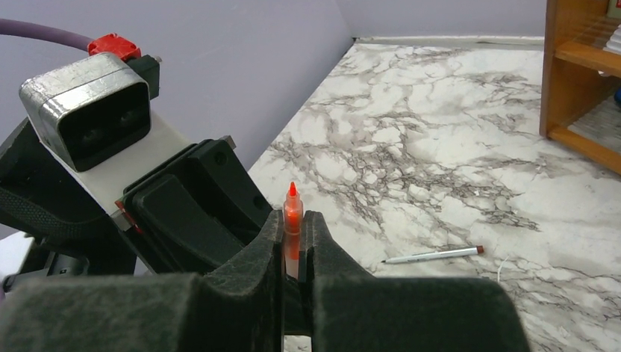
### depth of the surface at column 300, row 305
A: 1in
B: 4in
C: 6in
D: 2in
C

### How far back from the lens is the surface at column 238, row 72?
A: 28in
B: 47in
A

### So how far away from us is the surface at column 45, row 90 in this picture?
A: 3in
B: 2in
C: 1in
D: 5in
D

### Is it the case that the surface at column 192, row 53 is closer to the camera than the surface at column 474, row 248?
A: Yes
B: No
B

